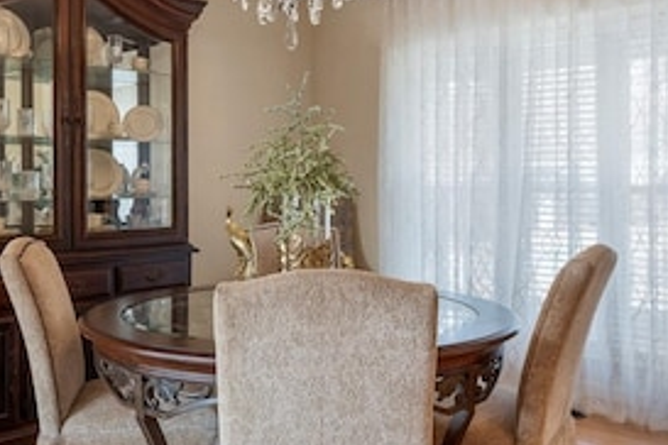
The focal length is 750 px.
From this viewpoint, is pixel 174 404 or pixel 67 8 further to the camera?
pixel 67 8

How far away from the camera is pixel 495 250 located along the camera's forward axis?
13.6 ft

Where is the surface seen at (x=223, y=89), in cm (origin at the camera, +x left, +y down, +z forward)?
(69, -84, 462)

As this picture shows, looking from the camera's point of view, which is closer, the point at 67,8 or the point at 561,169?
the point at 67,8

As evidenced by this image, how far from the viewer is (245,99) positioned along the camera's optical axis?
474 cm

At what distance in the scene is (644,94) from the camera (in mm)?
3607

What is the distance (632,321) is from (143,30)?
109 inches

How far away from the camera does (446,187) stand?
4.35 meters

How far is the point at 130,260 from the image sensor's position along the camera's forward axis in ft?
11.9

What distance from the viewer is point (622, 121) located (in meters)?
3.67

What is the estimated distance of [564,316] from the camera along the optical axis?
2.10 metres

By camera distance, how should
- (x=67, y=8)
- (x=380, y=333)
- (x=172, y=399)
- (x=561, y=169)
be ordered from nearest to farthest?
(x=380, y=333), (x=172, y=399), (x=67, y=8), (x=561, y=169)

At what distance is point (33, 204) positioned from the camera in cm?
335

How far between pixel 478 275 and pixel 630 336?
85 centimetres

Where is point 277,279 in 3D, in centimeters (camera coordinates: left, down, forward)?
(11, 11, 151)

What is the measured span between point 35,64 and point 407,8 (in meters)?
2.19

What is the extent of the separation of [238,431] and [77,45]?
2.37 m

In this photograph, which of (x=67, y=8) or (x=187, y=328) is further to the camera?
(x=67, y=8)

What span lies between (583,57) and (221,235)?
7.59 feet

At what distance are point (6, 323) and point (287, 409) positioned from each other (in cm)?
213

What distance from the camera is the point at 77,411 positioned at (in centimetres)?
230

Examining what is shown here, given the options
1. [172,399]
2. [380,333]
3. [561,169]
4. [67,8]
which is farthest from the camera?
[561,169]

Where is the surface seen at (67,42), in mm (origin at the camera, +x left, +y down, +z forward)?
(1212, -820, 3310)
